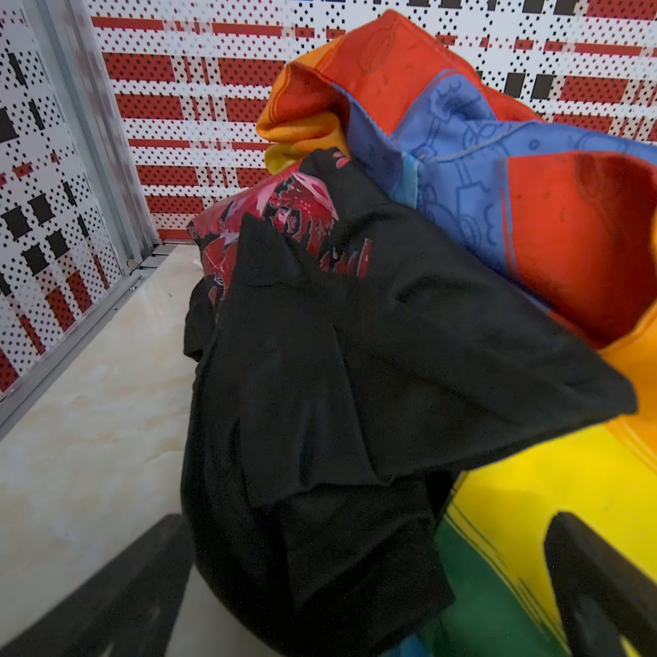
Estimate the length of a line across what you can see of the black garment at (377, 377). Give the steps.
True size ≈ 16.8 cm
Opposite edges: (197, 567), (484, 266)
Size in the image = sqrt((484 - 197)^2 + (567 - 266)^2) = 416 px
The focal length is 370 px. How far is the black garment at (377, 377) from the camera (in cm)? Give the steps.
Depth = focal length * true size / size in the image = 370 * 16.8 / 416 = 14.9 cm
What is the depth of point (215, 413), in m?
0.192
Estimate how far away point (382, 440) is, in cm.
13.2
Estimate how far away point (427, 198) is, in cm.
14.0
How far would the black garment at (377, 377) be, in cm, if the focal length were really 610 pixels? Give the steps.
Depth = focal length * true size / size in the image = 610 * 16.8 / 416 = 24.6 cm
